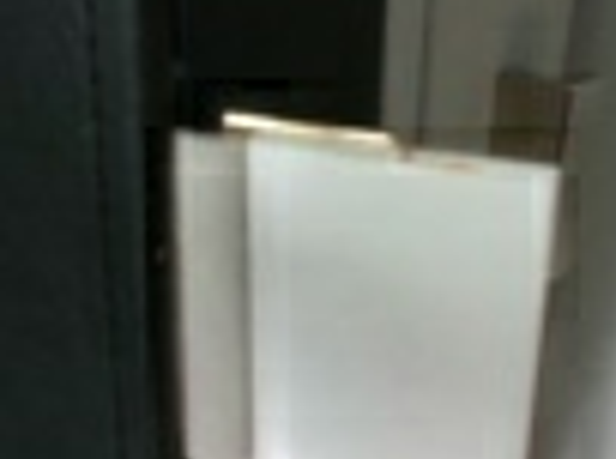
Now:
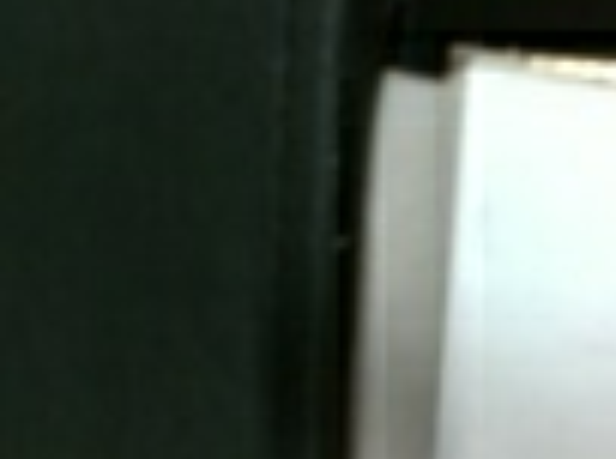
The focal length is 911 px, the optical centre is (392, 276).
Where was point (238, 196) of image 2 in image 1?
[58, 223]
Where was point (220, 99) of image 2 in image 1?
[29, 151]
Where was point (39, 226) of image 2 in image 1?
out of view
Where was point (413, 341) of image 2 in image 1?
[222, 313]
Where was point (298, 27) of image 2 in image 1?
[104, 103]
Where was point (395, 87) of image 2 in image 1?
[186, 143]
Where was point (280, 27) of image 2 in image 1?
[87, 102]
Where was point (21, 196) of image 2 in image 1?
out of view
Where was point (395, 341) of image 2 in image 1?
[208, 314]
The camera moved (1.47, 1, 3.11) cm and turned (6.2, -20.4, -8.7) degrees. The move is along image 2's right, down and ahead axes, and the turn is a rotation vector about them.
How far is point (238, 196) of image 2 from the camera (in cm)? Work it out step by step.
Same point in image 1: (58, 223)
Lens distortion: small
Without the rotation = (58, 223) rotated by (-6.2, 20.4, 8.7) degrees = (399, 300)
Shift in x = 399 - 238 = 161 px
Pixels from centre = 399 - 392 = 7 px
Depth = (focal length * move right - pixels from centre * move ahead) / shift = (911 * 1.47 - 7 * 3.11) / 161 = (1339.17 - 21.77) / 161 = 1317.4 / 161 = 8.2 cm
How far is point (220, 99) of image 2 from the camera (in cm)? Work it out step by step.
Same point in image 1: (29, 151)
Lens distortion: small
Without the rotation = (29, 151) rotated by (-6.2, 20.4, 8.7) degrees = (386, 230)
Shift in x = 386 - 220 = 166 px
Pixels from centre = 386 - 392 = -6 px
Depth = (focal length * move right - pixels from centre * move ahead) / shift = (911 * 1.47 - (-6) * 3.11) / 166 = (1339.17 - (-18.66)) / 166 = 1357.83 / 166 = 8.2 cm
